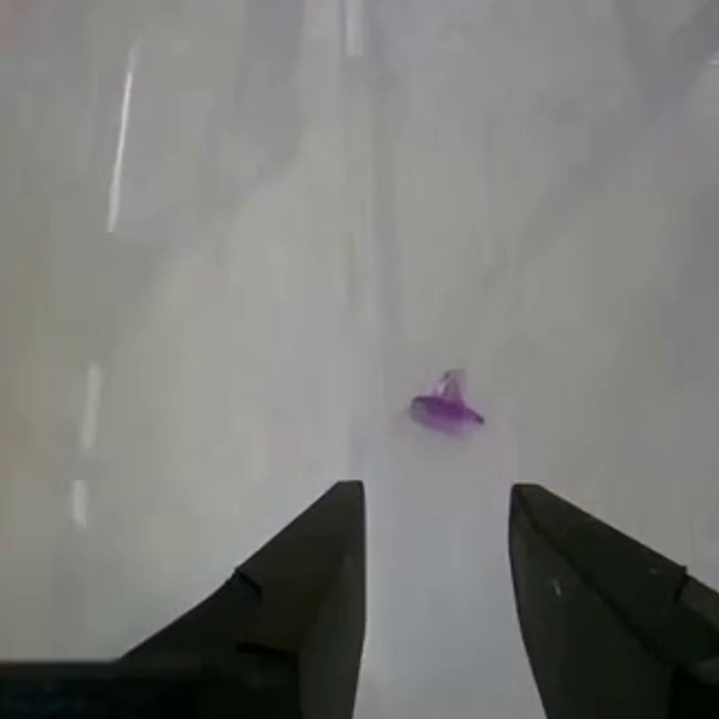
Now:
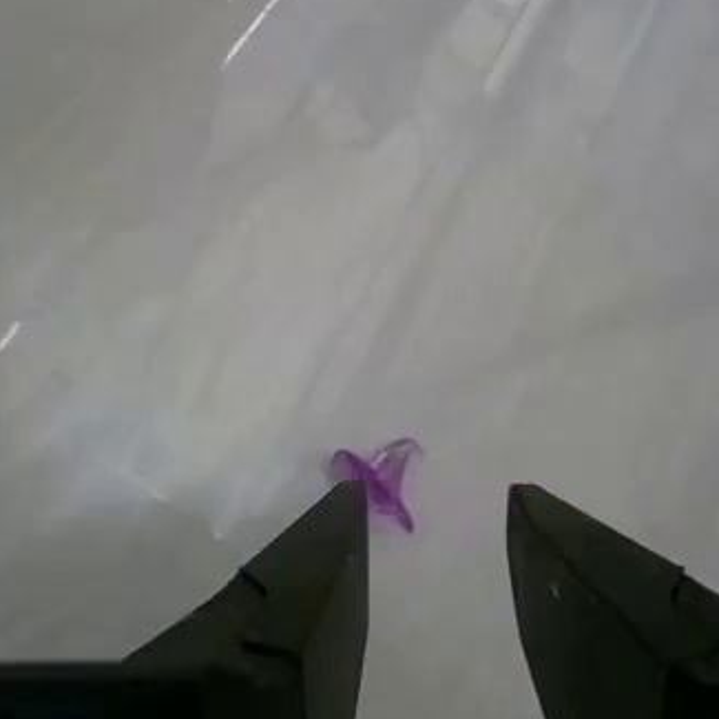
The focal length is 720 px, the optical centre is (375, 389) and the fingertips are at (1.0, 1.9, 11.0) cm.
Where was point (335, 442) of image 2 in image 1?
[403, 390]
